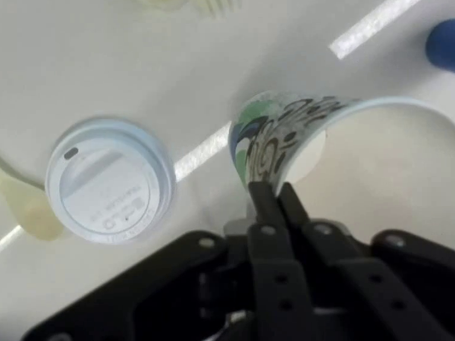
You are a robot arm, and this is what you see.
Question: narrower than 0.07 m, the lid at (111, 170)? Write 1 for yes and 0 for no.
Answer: 0

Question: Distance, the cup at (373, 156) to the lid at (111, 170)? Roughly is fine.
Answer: 0.17 m

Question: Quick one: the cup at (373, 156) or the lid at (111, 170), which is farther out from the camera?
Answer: the lid

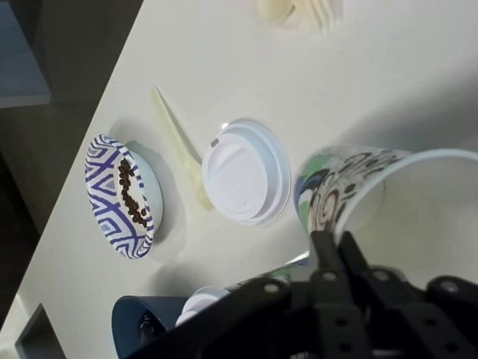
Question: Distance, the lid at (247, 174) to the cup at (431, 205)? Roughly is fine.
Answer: 0.17 m

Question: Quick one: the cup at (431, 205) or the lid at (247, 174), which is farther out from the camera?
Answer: the lid

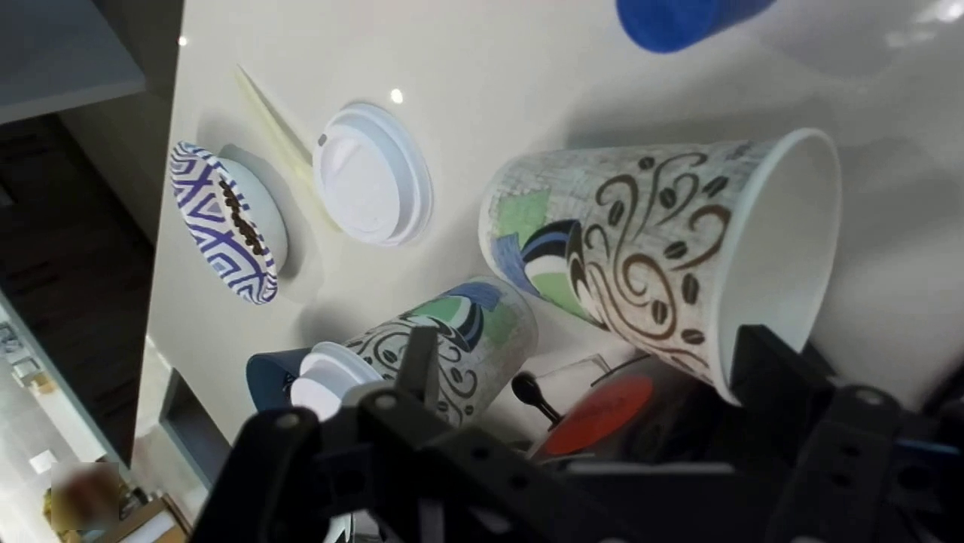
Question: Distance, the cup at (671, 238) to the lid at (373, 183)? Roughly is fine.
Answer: 0.22 m

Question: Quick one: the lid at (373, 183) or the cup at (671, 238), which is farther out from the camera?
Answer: the lid

